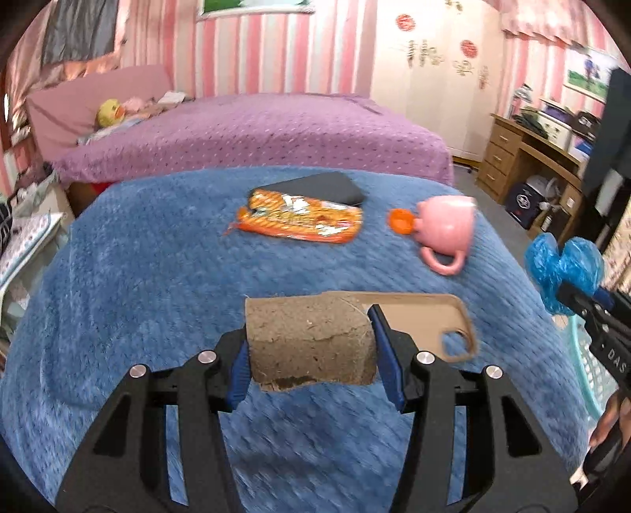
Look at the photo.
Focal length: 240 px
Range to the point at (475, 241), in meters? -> The point at (475, 241) sits about 0.298 metres away.
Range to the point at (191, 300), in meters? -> The point at (191, 300) sits about 0.208 metres away.
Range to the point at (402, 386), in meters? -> The point at (402, 386) sits about 0.065 metres away.
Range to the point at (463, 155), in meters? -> The point at (463, 155) sits about 2.240 metres away.
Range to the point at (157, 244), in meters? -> The point at (157, 244) sits about 0.256 metres away.
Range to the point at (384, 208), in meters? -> The point at (384, 208) sits about 0.343 metres away.
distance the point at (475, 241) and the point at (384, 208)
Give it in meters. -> Looks like 0.147 metres.
